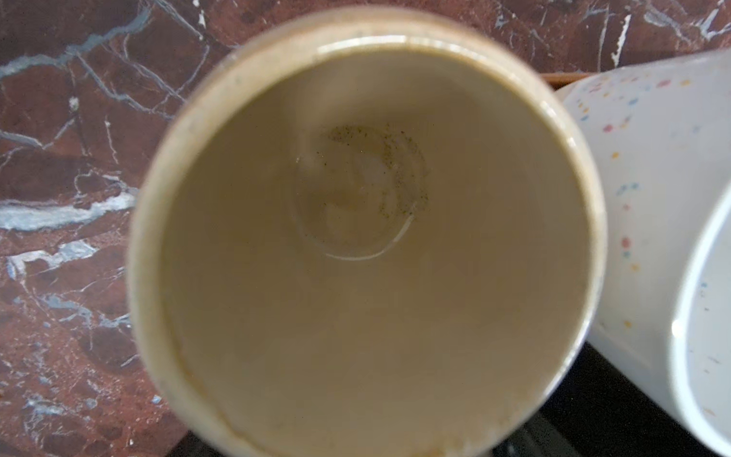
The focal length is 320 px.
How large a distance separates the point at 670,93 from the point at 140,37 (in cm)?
16.8

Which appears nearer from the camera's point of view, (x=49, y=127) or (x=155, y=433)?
(x=49, y=127)

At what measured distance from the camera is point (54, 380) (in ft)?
0.53

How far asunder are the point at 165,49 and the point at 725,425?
20.2 centimetres

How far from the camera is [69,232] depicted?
141 millimetres

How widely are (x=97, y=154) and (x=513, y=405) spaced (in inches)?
6.53

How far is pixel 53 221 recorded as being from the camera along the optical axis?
0.14 m

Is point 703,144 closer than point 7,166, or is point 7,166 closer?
point 703,144

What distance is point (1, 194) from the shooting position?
135mm

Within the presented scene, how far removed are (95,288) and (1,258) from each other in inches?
1.46

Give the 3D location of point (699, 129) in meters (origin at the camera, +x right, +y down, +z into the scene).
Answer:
(0.064, -0.018, 0.060)

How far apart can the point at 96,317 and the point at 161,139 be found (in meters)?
0.09

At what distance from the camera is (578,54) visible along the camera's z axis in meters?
0.14

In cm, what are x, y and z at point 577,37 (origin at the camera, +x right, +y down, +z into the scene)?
(9.3, -7.8, 13.6)

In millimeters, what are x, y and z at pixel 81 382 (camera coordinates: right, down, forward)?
(-136, 68, 162)

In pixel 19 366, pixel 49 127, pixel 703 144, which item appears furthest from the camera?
pixel 19 366

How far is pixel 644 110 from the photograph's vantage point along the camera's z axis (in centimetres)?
7.3

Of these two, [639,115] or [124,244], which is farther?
[124,244]

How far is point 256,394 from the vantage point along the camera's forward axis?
0.221 feet

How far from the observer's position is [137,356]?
160 millimetres

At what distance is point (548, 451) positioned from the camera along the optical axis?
0.07 m

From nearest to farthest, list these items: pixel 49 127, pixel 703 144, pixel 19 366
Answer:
pixel 703 144 → pixel 49 127 → pixel 19 366

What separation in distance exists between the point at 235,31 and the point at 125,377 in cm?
15.8
